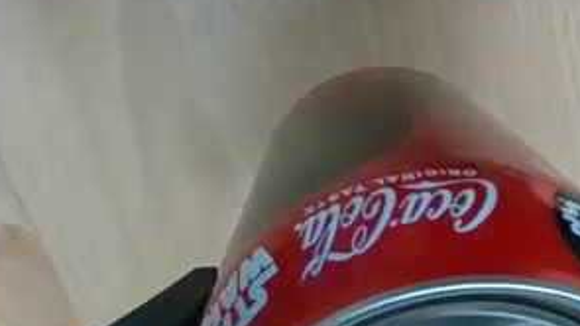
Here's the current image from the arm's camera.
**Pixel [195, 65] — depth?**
Pixel [195, 65] sits about 20.6cm away.

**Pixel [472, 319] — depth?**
Pixel [472, 319] sits about 6.1cm away.

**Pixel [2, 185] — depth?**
Pixel [2, 185] sits about 27.5cm away.

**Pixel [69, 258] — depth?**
Pixel [69, 258] sits about 22.8cm away.

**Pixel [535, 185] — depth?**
Pixel [535, 185] sits about 7.0cm away.

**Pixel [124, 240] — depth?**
Pixel [124, 240] sits about 22.4cm away.

